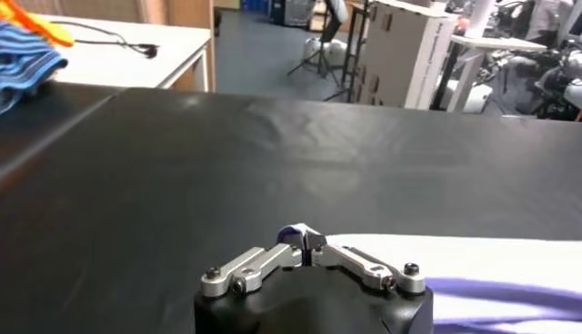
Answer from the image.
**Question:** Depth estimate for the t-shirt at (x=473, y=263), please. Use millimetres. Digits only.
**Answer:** 262

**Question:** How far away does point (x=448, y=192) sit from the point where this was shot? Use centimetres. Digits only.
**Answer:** 32.9

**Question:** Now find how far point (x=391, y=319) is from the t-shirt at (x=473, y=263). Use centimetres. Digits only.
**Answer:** 17.2

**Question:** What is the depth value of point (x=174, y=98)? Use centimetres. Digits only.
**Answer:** 47.5

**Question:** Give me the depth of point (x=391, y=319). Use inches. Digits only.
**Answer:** 5.3

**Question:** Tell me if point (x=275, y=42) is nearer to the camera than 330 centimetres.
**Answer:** no

